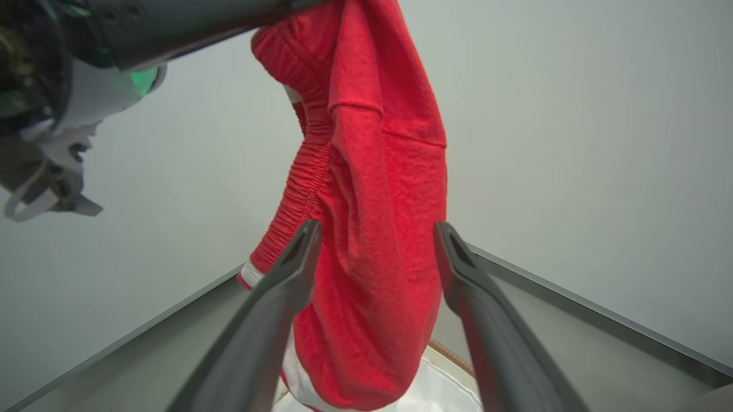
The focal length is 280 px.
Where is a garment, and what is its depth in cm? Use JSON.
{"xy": [371, 171], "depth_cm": 11.6}
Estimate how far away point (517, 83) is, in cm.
49.3
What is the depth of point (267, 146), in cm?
57.2
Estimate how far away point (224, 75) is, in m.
0.454
